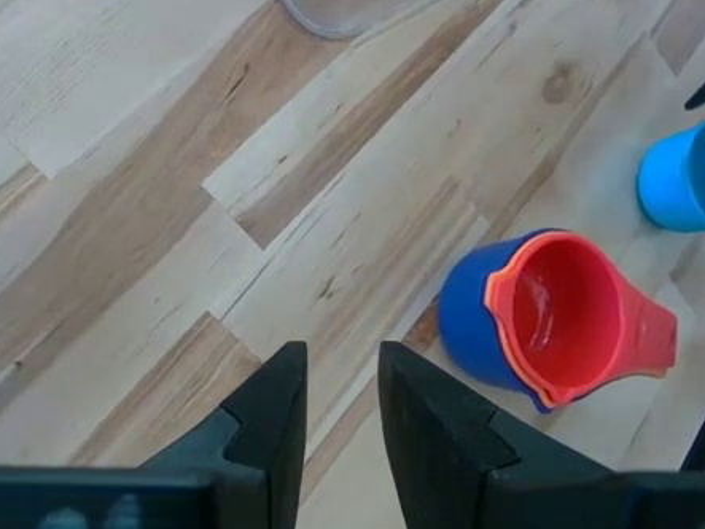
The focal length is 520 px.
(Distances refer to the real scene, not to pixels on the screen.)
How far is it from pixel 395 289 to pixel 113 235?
147 mm

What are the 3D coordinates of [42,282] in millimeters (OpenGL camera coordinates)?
(-133, -8, -208)

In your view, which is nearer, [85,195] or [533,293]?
[85,195]

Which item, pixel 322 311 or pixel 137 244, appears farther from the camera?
pixel 322 311

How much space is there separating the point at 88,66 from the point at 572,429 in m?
0.34

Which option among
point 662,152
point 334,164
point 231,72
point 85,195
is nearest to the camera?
point 85,195

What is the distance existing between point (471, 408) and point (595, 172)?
0.33m

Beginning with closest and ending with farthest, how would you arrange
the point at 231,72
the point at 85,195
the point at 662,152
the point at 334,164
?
the point at 85,195 → the point at 231,72 → the point at 334,164 → the point at 662,152

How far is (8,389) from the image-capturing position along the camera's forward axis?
0.20 metres

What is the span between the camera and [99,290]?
0.22 metres

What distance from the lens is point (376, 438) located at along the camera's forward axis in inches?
10.77

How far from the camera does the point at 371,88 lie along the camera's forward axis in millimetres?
290

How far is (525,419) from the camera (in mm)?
320

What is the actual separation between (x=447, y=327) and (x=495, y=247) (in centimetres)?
4.9

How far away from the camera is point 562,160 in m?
0.35

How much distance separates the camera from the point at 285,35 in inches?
10.57

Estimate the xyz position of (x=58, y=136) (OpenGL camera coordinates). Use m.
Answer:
(-0.129, 0.056, -0.215)

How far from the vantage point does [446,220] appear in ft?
1.00

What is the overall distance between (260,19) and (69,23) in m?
0.09

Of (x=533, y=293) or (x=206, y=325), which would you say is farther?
(x=533, y=293)

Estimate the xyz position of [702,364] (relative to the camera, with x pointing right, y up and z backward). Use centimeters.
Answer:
(25.4, -7.3, -39.7)

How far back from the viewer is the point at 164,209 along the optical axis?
23.4 centimetres

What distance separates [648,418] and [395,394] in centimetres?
34.7
